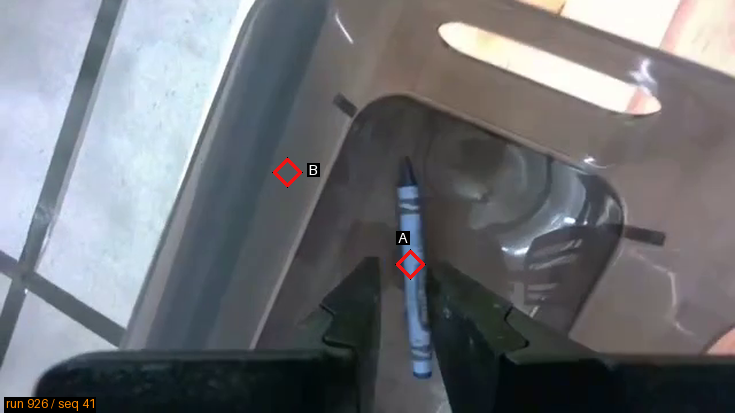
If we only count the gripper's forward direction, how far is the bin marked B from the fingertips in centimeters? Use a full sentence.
The approach depth from the fingertips to the bin marked B is about 7.3 cm.
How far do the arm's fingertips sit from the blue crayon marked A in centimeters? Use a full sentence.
The distance separating the blue crayon marked A from the fingertips is 4.5 cm.
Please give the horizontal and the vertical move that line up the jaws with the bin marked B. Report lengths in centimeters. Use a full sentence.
For the TCP to aim directly at the bin marked B, the required in-plane correction is 4.9 cm to the left and 1.2 cm up.
